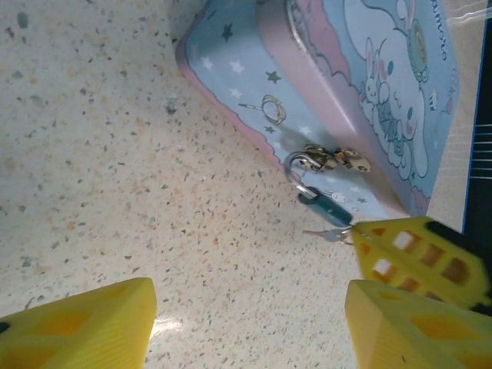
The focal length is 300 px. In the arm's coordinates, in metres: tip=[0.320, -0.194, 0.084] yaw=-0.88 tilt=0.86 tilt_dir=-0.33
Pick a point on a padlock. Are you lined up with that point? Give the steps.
Padlock: pixel (321, 204)
Going straight down, the gripper lands at: (145, 246)
Gap right in the picture ≈ 0.074 m
Gap up in the picture ≈ 0.019 m
Picture right, in the arm's axes = (cos(yaw), sin(yaw)) = (cos(-0.88), sin(-0.88)) = (0.637, -0.771)
Picture up, in the arm's axes = (-sin(yaw), cos(yaw)) = (0.771, 0.637)
Move = gap right * picture right + gap up * picture up = 0.074 * (0.637, -0.771) + 0.019 * (0.771, 0.637) = (0.062, -0.045) m
Goal = tip + move = (0.320, -0.194) + (0.062, -0.045) = (0.382, -0.239) m
Length of the move = sqrt(0.062^2 + (-0.045)^2) = 0.077 m
Lined up (within 0.02 m)? 0.077 >= 0.02, so no
